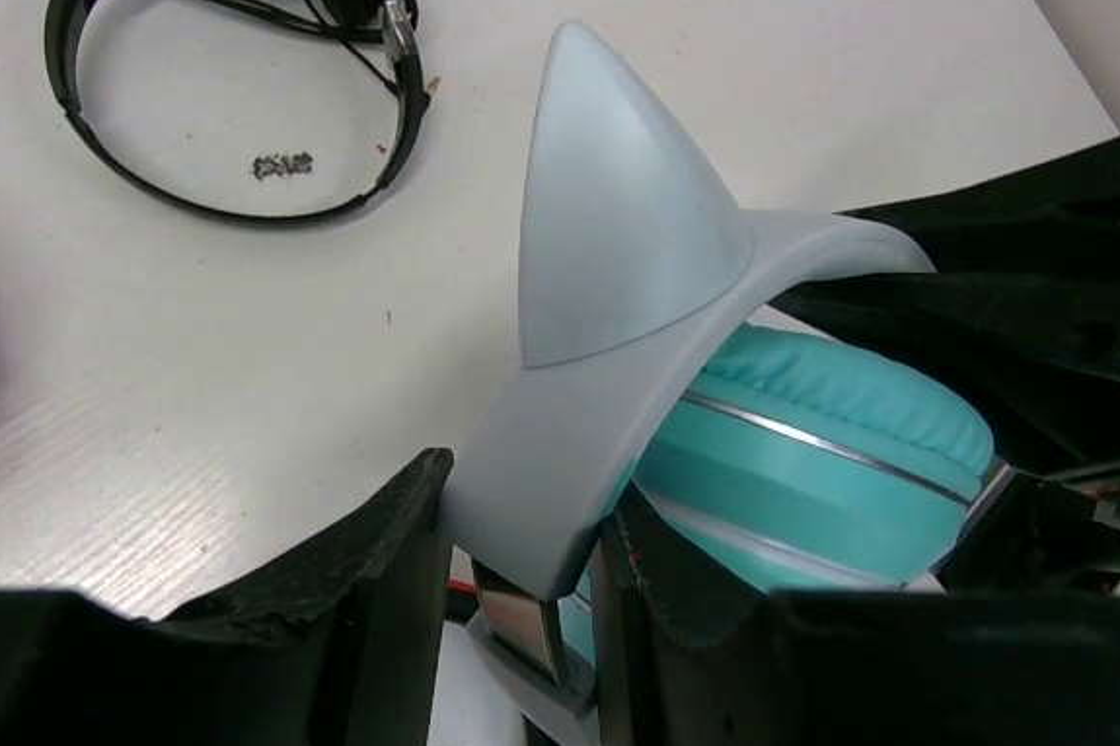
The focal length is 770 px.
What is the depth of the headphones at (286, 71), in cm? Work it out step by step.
True size ≈ 15.2 cm
Edges: (47, 71), (421, 71)
Size in pixels = 421 − 47 = 374 px
Depth = focal length × true size ÷ size in pixels = 770 × 15.2 ÷ 374 = 31.3 cm
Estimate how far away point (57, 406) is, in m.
0.318
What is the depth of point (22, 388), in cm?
31.4
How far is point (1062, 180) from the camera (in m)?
0.143
